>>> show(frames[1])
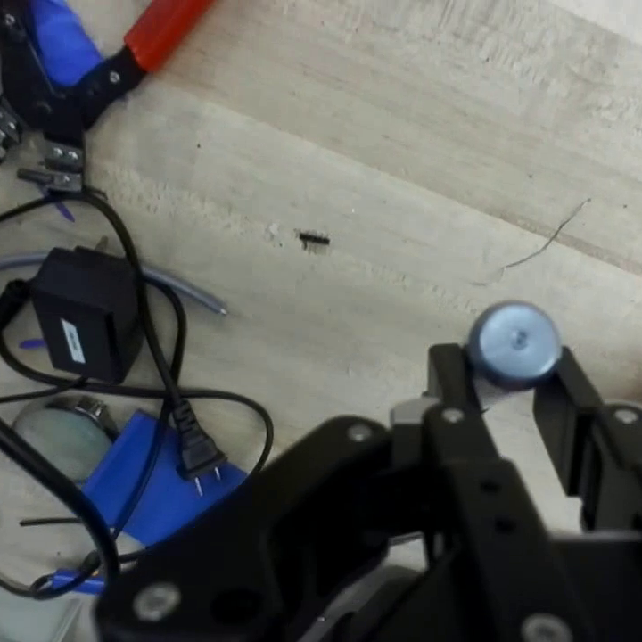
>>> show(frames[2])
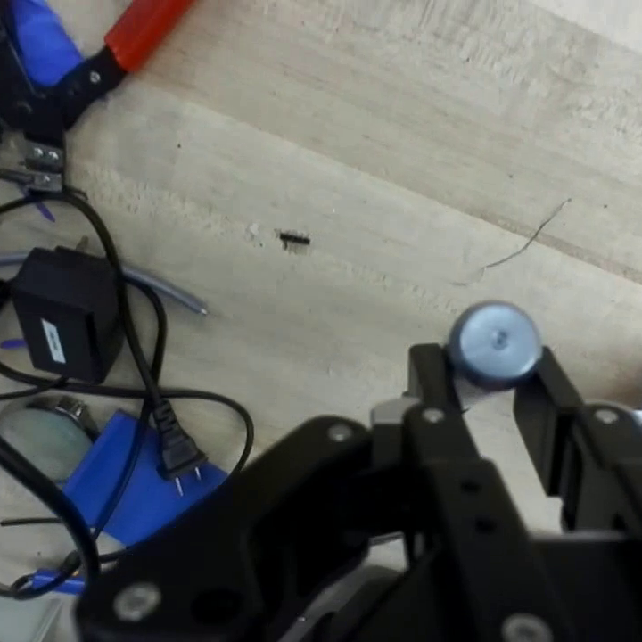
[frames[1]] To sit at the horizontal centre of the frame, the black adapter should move right.
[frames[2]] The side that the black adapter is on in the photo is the left.
